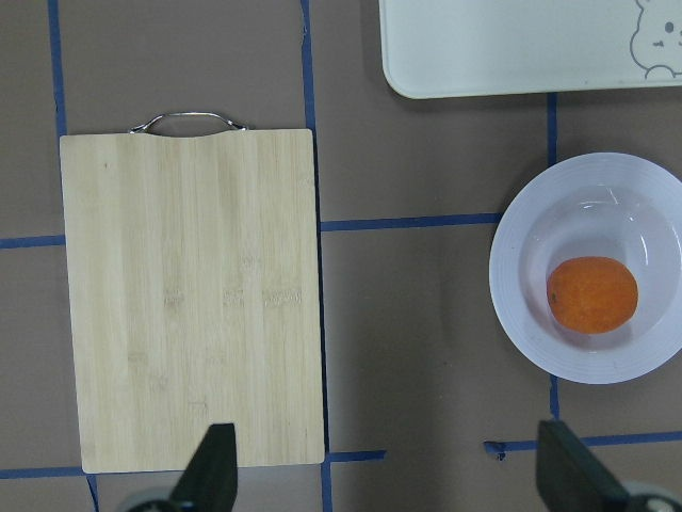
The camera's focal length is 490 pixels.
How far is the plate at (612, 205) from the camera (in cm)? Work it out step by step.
True span: about 22.0 cm
Edges: (585, 155), (585, 382)
Span in pixels = 382 - 155 = 227 px
Distance = focal length * true span / span in pixels = 490 * 22.0 / 227 = 47.5 cm
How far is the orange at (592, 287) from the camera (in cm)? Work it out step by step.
True span: about 7.2 cm
Edges: (592, 256), (592, 333)
Span in pixels = 333 - 256 = 77 px
Distance = focal length * true span / span in pixels = 490 * 7.2 / 77 = 45.8 cm
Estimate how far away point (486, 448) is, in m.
0.516
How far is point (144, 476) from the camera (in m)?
0.506
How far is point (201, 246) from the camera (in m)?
0.484
